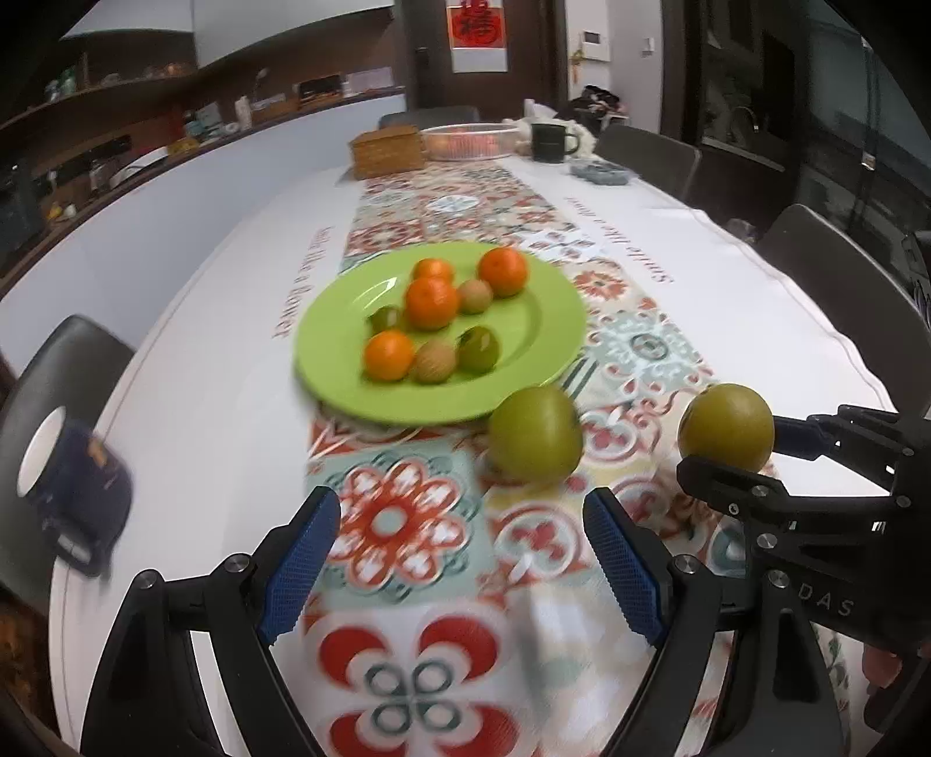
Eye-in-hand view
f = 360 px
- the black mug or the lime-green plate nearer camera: The lime-green plate
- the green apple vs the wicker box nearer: The green apple
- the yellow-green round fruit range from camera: 0.120 meters
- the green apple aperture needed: 0.046 meters
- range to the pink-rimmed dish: 0.691 meters
